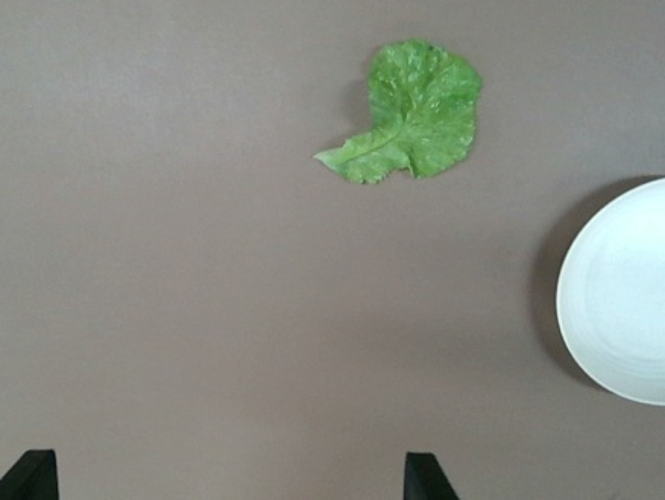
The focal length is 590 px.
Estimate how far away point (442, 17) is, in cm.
56.1
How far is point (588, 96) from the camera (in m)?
0.56
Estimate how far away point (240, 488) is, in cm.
66.3
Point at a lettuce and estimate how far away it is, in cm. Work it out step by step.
Position in the image: (413, 114)
Endpoints: (375, 182), (452, 51)
Size in pixels = sqrt((452 - 375)^2 + (182 - 51)^2) = 152 px
Real size: about 14.3 cm
Distance = focal length * real size / size in pixels = 590 * 14.3 / 152 = 55.5 cm
